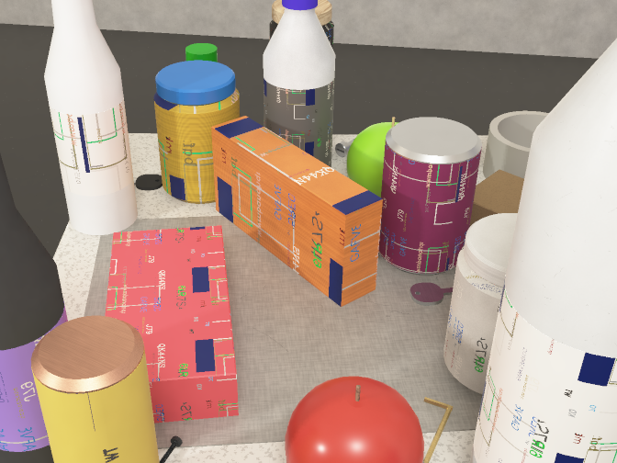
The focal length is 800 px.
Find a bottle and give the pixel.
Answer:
(300, 81)

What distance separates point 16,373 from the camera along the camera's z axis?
1.348 feet

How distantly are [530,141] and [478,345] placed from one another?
0.361 metres

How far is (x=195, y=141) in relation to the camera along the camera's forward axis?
0.695 meters

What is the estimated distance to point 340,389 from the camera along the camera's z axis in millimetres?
445

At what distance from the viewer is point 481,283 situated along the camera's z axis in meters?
0.496

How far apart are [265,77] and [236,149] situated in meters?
0.078

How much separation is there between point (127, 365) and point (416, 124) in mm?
346

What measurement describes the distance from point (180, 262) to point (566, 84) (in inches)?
92.79

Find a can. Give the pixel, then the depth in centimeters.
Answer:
[427,193], 60.4 centimeters

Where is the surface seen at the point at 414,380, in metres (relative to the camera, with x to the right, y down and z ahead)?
(0.073, 0.103, 0.551)

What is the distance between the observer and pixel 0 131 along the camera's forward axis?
2.334 meters

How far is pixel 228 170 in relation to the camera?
0.682 meters

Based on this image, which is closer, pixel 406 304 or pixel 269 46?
pixel 406 304

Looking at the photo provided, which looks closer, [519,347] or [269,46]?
[519,347]

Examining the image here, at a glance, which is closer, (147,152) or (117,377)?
(117,377)

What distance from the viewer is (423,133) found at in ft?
2.033

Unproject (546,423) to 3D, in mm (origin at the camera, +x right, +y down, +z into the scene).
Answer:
(113, 91, 381)

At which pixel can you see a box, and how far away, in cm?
(178, 318), 54.2 cm

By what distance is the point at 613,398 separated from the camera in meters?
0.361

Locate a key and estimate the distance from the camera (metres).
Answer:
(149, 182), 0.763 metres
